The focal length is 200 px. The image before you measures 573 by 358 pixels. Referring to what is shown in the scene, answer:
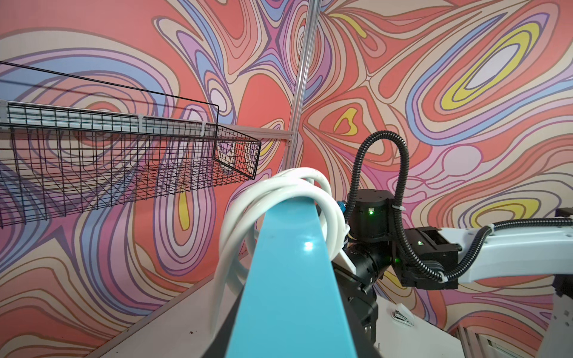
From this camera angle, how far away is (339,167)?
79.4 centimetres

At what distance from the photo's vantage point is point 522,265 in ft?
0.909

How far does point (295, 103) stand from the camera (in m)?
0.846

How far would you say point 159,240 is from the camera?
20.42 inches

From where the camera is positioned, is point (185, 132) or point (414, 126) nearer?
point (185, 132)

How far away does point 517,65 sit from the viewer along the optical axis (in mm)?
515

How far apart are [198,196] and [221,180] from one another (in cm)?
8.2

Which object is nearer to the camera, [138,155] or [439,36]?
[138,155]

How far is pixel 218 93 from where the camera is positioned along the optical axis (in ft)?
1.831

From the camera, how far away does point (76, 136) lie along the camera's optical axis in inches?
13.28

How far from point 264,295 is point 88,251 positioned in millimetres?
521

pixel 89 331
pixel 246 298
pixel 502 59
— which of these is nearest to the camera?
pixel 246 298

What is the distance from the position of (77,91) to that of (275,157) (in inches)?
23.48

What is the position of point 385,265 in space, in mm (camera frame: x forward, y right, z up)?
(295, 144, -123)

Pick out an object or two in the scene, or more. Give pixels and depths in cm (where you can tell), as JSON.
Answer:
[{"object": "turquoise power strip", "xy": [291, 279], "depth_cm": 6.9}, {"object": "white cord", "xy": [279, 188]}]

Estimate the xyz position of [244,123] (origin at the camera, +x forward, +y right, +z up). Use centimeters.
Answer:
(66.4, -14.4, 16.3)

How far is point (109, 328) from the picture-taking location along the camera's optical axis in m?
0.453

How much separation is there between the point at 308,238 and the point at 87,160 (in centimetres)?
45.7
